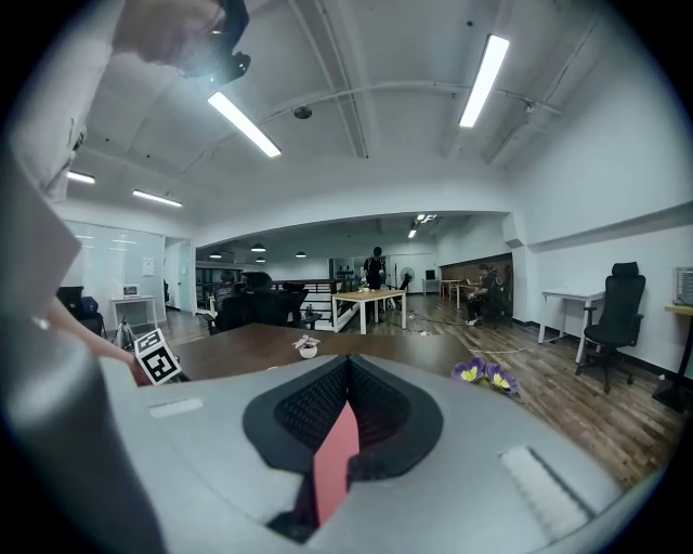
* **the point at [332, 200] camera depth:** 2.9 meters
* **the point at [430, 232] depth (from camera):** 5.1 meters
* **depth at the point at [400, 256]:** 5.4 meters
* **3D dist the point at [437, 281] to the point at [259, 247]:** 6.1 meters
